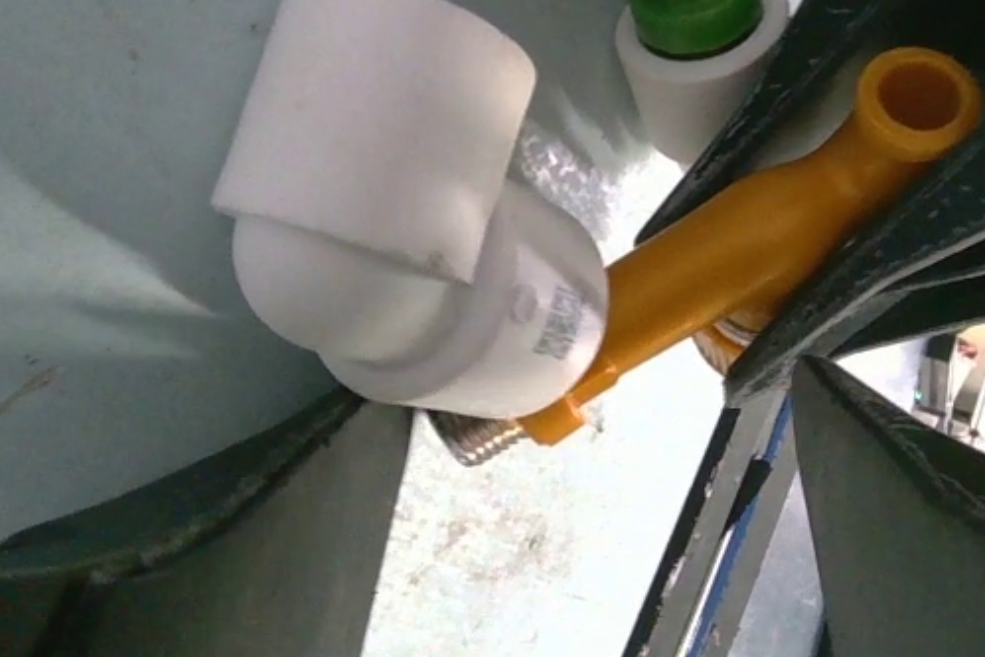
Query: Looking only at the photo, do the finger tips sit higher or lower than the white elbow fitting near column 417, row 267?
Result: Lower
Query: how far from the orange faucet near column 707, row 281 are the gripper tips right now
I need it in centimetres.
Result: About 2.6 cm
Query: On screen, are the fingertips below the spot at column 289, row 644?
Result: No
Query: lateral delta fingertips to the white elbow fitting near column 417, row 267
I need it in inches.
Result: Left: 0.8 in
